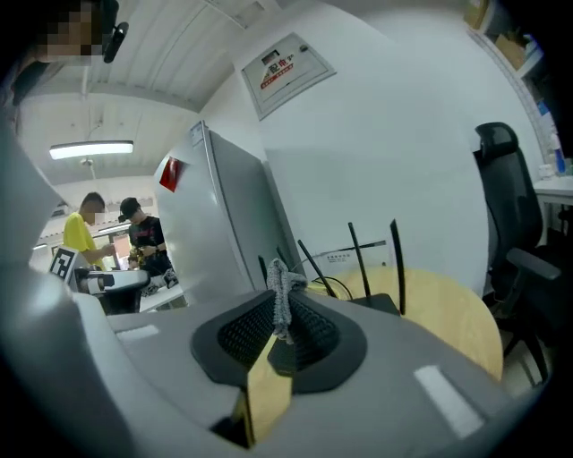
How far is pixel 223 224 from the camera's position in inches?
17.01

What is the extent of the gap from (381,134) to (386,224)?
329 mm

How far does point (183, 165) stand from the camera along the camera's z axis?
17.87 inches

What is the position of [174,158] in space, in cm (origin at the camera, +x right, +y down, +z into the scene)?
(-51.0, -30.6, 47.3)

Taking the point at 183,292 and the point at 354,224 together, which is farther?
the point at 183,292

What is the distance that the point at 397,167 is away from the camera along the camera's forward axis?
373 millimetres

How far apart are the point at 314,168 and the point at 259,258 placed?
45.0 cm

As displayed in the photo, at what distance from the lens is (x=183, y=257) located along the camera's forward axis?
1.736 ft

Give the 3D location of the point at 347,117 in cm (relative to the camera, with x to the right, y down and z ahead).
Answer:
(24.0, -42.3, 41.7)

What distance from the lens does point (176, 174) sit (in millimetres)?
475

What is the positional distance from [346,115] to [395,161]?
258mm

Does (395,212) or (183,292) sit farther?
(183,292)

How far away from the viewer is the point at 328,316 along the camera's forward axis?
64 millimetres

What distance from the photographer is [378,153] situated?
39.7 centimetres

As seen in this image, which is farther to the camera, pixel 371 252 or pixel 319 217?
pixel 319 217

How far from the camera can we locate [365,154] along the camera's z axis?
42.0 cm

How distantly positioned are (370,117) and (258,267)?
2.455 ft
